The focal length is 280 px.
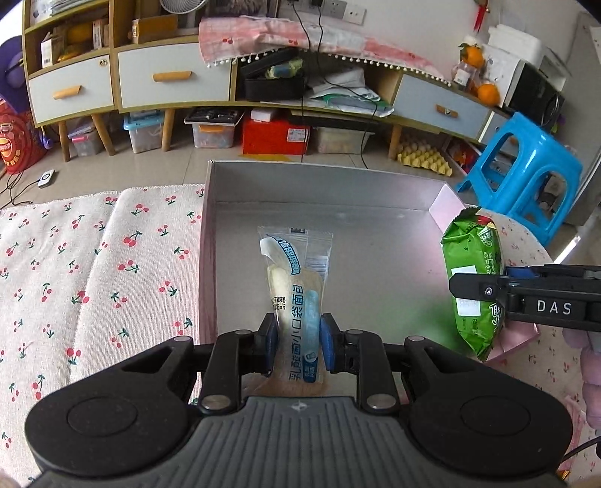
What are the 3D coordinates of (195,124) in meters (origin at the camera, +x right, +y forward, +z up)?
(-0.343, 0.823, 0.438)

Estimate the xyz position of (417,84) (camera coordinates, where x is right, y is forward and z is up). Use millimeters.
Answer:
(412, 772, 590)

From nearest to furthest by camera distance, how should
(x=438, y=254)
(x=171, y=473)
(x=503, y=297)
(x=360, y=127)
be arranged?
(x=171, y=473), (x=503, y=297), (x=438, y=254), (x=360, y=127)

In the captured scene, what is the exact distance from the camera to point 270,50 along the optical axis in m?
0.652

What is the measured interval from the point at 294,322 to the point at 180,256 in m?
0.116

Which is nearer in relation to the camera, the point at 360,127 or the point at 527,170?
the point at 527,170

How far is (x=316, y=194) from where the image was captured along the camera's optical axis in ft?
0.853

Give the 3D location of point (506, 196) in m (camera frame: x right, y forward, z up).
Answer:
(0.684, 0.716, 0.194)

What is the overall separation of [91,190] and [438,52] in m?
1.472

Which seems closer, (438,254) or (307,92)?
(438,254)

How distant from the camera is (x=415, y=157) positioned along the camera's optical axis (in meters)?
1.071

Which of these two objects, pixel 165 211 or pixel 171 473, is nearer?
pixel 171 473

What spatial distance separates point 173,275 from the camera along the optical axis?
7.54 inches

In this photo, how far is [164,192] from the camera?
24.7cm

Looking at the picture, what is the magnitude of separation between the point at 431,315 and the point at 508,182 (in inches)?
32.19

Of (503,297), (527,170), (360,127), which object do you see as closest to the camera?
(503,297)

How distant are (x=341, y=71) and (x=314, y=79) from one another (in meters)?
0.100

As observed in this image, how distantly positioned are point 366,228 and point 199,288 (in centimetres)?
17.7

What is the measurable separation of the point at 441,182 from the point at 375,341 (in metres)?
0.252

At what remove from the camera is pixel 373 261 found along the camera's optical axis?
23.8cm

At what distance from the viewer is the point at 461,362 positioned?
0.245 ft

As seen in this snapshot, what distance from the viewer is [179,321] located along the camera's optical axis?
0.170m

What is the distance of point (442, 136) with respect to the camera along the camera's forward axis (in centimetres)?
123.4
